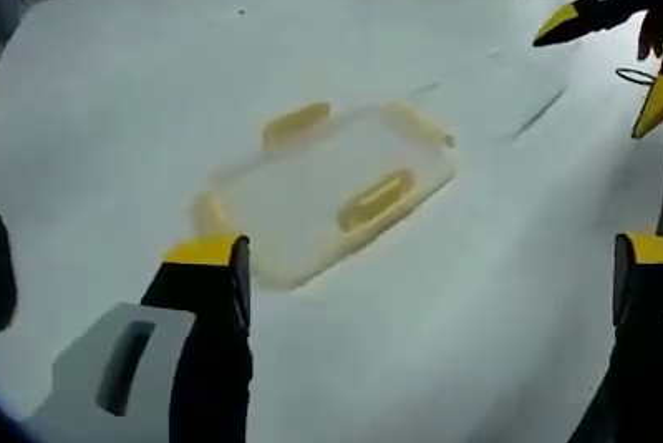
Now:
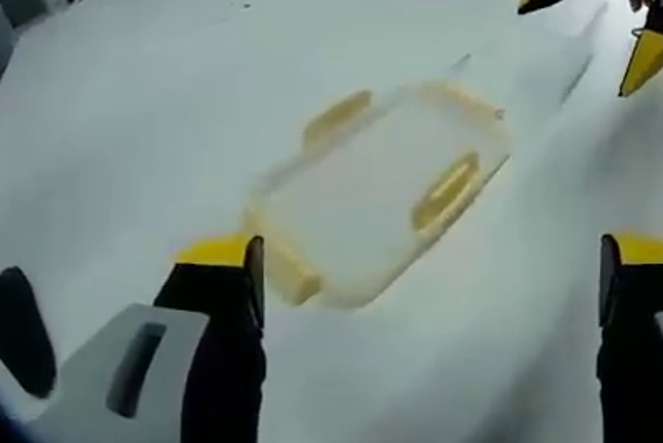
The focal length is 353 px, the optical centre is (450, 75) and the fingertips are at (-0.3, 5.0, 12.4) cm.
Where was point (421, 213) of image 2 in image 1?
[348, 217]
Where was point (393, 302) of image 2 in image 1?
[319, 292]
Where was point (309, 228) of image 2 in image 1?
[256, 218]
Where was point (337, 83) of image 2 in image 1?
[307, 94]
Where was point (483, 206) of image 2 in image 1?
[414, 221]
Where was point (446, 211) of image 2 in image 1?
[376, 220]
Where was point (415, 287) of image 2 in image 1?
[339, 282]
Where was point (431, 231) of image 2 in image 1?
[359, 235]
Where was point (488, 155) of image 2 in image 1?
[428, 175]
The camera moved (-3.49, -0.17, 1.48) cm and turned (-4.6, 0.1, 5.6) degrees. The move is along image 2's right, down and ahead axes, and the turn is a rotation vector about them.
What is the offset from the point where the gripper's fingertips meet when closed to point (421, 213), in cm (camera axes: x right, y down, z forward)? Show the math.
Match in image 1: (348, 217)
Lens distortion: too large to triangulate
Depth by eye ~ 17.6 cm
Right of the camera ~ -1.5 cm
Down from the camera ~ 7.3 cm
Offset = (right, down, depth) - fingertips = (-1.5, 7.3, 17.6) - (-0.3, 5.0, 12.4) = (-1.2, 2.3, 5.2) cm
If I closed now, would that point be between the fingertips? no
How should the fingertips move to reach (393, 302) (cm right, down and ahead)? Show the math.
Match in image 1: (319, 292)
Lens distortion: too large to triangulate
Depth by eye ~ 15.3 cm
Right of the camera ~ -2.9 cm
Down from the camera ~ 11.7 cm
Offset = (right, down, depth) - fingertips = (-2.9, 11.7, 15.3) - (-0.3, 5.0, 12.4) = (-2.6, 6.7, 2.9) cm
If I closed now, would that point be between the fingertips? no
